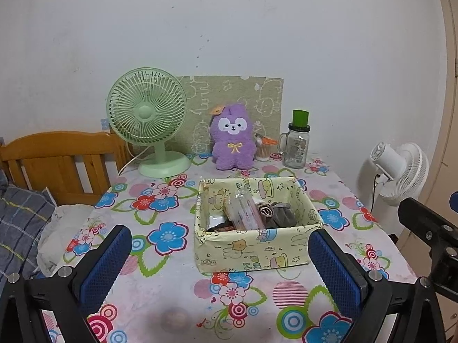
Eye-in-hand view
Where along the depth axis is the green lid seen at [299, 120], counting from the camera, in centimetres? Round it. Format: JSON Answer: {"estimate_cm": 61}
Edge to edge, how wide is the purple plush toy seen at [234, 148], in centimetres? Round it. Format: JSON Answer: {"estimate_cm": 12}
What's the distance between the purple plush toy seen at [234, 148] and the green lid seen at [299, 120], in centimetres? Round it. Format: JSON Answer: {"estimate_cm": 22}
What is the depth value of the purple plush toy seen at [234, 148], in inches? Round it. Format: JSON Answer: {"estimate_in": 25}
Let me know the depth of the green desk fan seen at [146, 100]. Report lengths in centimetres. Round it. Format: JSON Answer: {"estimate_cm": 48}
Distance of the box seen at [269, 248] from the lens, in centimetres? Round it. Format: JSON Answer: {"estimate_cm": 29}
